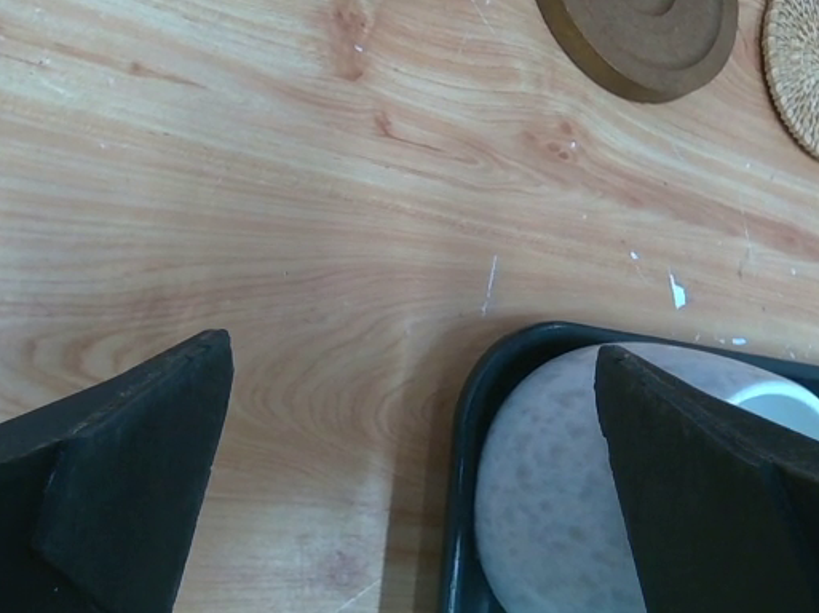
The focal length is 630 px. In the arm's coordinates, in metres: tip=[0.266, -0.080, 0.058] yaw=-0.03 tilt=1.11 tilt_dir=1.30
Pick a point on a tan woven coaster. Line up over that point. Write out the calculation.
Tan woven coaster: pixel (816, 43)
Going straight down, the gripper lands at: (342, 361)
Gap right in the image ≈ 0.242 m
Gap up in the image ≈ 0.171 m
Image right, in the arm's axes = (cos(yaw), sin(yaw)) = (cos(-0.03), sin(-0.03)) = (1.000, -0.030)
Image up, in the arm's axes = (-sin(yaw), cos(yaw)) = (0.030, 1.000)
Move = gap right * image right + gap up * image up = 0.242 * (1.000, -0.030) + 0.171 * (0.030, 1.000) = (0.247, 0.164) m
Target = tip + move = (0.266, -0.080) + (0.247, 0.164) = (0.513, 0.084) m
Distance to move = sqrt(0.247^2 + 0.164^2) = 0.296 m
Lined up before moving (within 0.02 m)? 0.296 >= 0.02, so no
